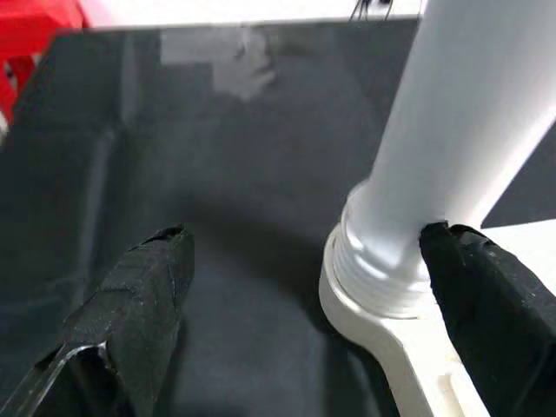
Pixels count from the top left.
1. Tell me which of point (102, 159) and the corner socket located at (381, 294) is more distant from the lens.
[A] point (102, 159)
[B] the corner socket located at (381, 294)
[A] point (102, 159)
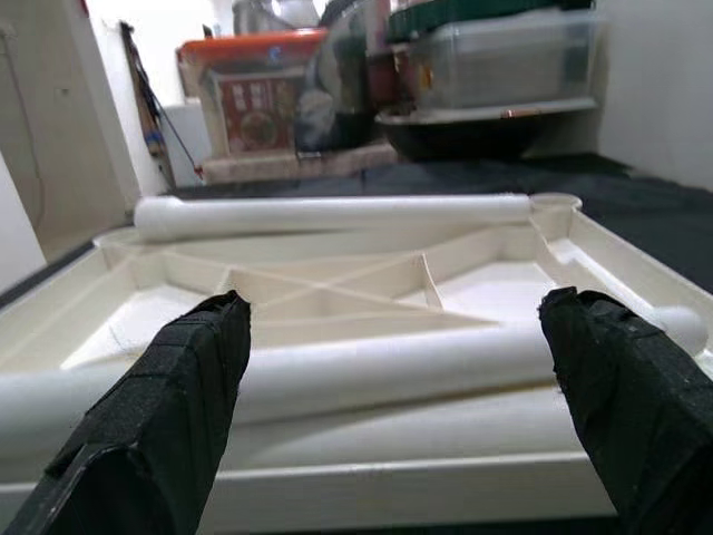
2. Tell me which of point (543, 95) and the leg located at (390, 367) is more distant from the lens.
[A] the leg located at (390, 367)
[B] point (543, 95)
[B] point (543, 95)
